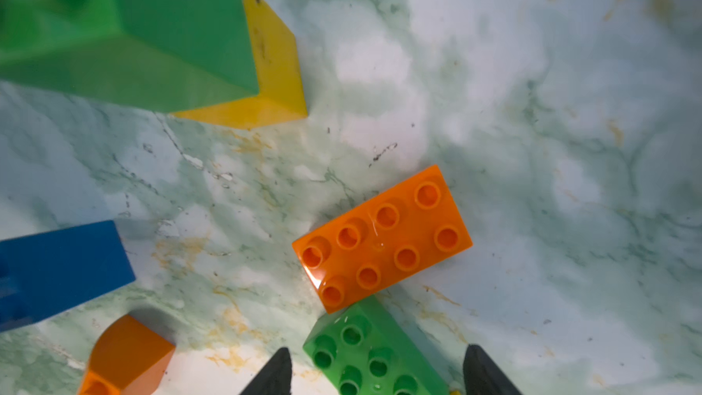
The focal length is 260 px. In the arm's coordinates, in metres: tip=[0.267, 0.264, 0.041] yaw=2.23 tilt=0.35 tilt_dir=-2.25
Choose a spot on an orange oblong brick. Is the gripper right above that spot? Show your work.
Orange oblong brick: at (383, 237)
Spot straight below the gripper: (374, 346)
Offset right in the image ≈ 0.003 m
Offset up in the image ≈ 0.042 m
Image right, in the arm's axes = (cos(yaw), sin(yaw)) = (cos(2.23), sin(2.23)) = (-0.612, 0.790)
Image up, in the arm's axes = (-sin(yaw), cos(yaw)) = (-0.790, -0.612)
Move = offset right × image right + offset up × image up = 0.003 × (-0.612, 0.790) + 0.042 × (-0.790, -0.612) = (-0.035, -0.023) m
New position = tip + move = (0.267, 0.264) + (-0.035, -0.023) = (0.232, 0.241) m
Distance to move = √((-0.035)² + (-0.023)²) = 0.042 m
Lined up (within 0.02 m)? 0.042 ≥ 0.02, so no
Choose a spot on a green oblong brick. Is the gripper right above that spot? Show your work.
Green oblong brick: at (379, 385)
Spot straight below the gripper: (374, 346)
Offset right in the image ≈ 0.003 m
Offset up in the image ≈ -0.016 m
Image right, in the arm's axes = (cos(yaw), sin(yaw)) = (cos(2.23), sin(2.23)) = (-0.612, 0.790)
Image up, in the arm's axes = (-sin(yaw), cos(yaw)) = (-0.790, -0.612)
Move = offset right × image right + offset up × image up = 0.003 × (-0.612, 0.790) + (-0.016) × (-0.790, -0.612) = (0.011, 0.012) m
New position = tip + move = (0.267, 0.264) + (0.011, 0.012) = (0.278, 0.276) m
Distance to move = √(0.011² + 0.012²) = 0.016 m
Lined up (within 0.02 m)? 0.016 < 0.02, so yes
